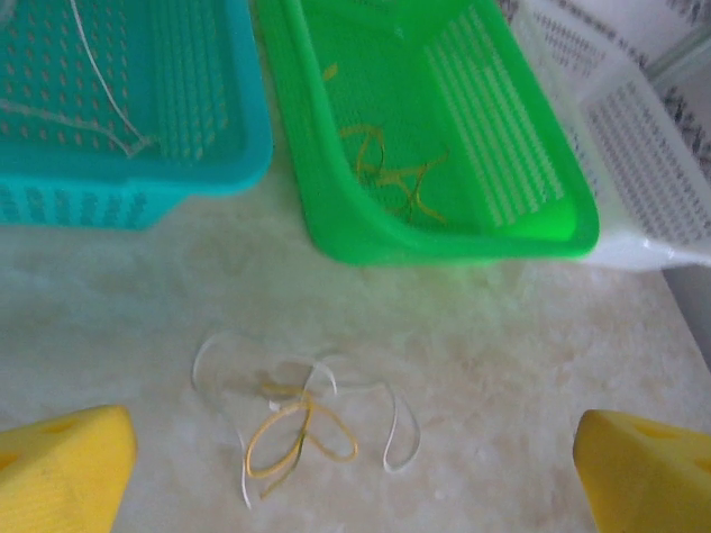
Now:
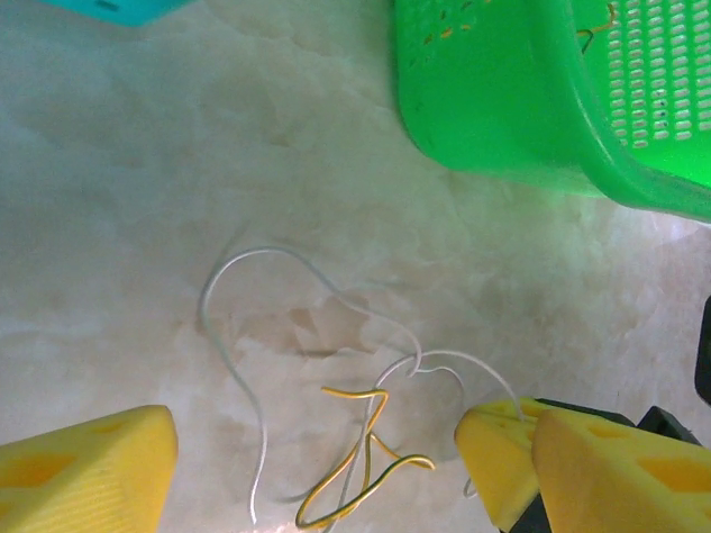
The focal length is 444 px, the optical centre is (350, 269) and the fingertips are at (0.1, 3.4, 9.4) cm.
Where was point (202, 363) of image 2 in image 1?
[200, 408]
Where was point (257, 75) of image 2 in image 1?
[216, 238]
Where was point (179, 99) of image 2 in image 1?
[170, 260]
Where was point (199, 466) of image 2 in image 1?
[206, 474]
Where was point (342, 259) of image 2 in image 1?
[287, 335]
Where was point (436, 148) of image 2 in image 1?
[339, 256]
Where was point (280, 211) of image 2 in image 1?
[239, 312]
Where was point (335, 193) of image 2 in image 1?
[276, 296]
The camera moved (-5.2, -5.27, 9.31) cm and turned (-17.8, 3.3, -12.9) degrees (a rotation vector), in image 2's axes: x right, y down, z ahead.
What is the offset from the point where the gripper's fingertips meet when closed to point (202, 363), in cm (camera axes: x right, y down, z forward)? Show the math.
Same point in image 1: (200, 408)
Lens distortion: small
Without the rotation = (200, 408) rotated by (17.8, -3.3, 12.9) degrees = (165, 229)
Disparity in y = 229 − 363 = -134 px
Pixels from centre = 229 − 269 = -40 px
Depth = (focal length × move down − pixels from centre × move ahead) / disparity = (444 × (-5.27) − (-40) × 9.31) / (-134) = (-2339.88 − (-372.4)) / (-134) = -1967.48 / (-134) = 14.7 cm
Right of the camera = (x − centre x) × depth / focal length = (202 − 350) × 14.7 / 444 = -4.9 cm
Down from the camera = (y − centre y) × depth / focal length = (363 − 269) × 14.7 / 444 = 3.1 cm
From the fingertips = (right, down, depth) − fingertips = (-4.9, 3.1, 14.7) − (0.1, 3.4, 9.4) = (-5.0, -0.3, 5.3) cm
Between the fingers? no
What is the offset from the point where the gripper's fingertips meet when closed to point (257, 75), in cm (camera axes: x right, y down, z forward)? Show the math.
Same point in image 1: (216, 238)
Lens distortion: small
Without the rotation = (216, 238) rotated by (17.8, -3.3, 12.9) degrees = (203, 54)
Disparity in x = 203 − 257 = -54 px
Pixels from centre = 203 − 350 = -147 px
Depth = (focal length × move right − pixels from centre × move ahead) / disparity = (444 × (-5.2) − (-147) × 9.31) / (-54) = (-2308.8 − (-1368.57)) / (-54) = -940.23 / (-54) = 17.4 cm
Right of the camera = (x − centre x) × depth / focal length = (257 − 350) × 17.4 / 444 = -3.6 cm
Down from the camera = (y − centre y) × depth / focal length = (75 − 269) × 17.4 / 444 = -7.6 cm
From the fingertips = (right, down, depth) − fingertips = (-3.6, -7.6, 17.4) − (0.1, 3.4, 9.4) = (-3.7, -11.0, 8.0) cm
Between the fingers? no
